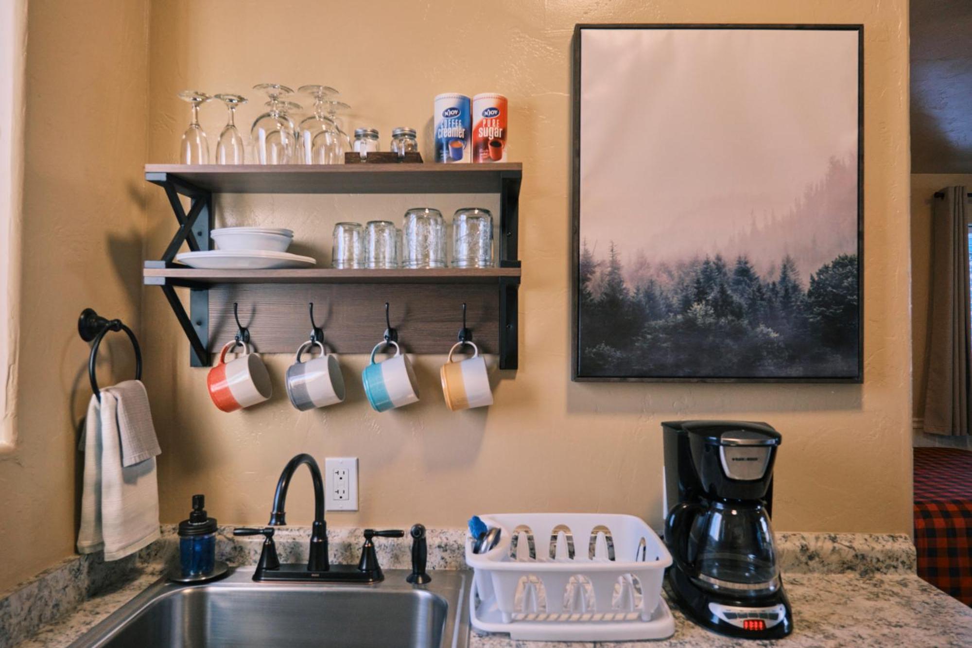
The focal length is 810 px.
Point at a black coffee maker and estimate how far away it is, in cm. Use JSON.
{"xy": [724, 527], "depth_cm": 138.4}
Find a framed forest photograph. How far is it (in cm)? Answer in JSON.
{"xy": [717, 202], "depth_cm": 160.7}
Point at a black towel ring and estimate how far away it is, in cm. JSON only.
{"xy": [97, 334], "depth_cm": 149.5}
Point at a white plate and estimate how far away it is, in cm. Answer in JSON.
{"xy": [243, 260], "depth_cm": 144.8}
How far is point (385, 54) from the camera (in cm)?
165.8
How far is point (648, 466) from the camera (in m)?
1.635
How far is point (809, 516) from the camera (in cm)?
162.2
